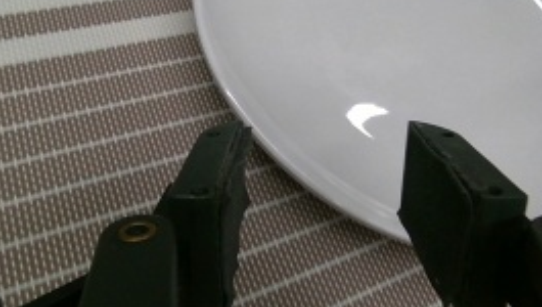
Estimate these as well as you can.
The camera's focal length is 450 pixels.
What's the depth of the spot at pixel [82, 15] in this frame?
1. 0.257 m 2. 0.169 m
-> 2.
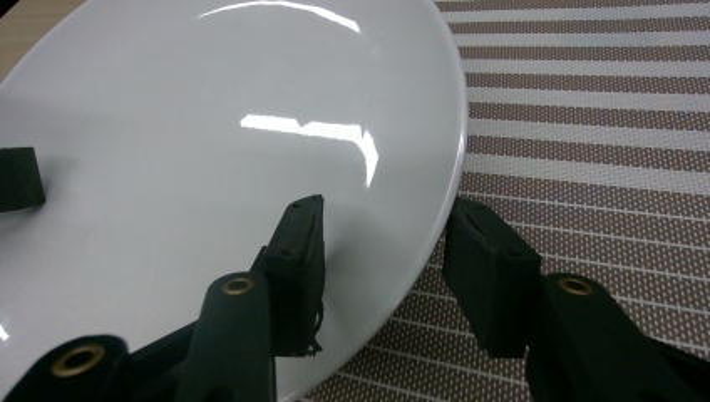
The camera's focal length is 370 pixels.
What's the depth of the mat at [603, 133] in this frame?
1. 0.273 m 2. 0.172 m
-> 2.
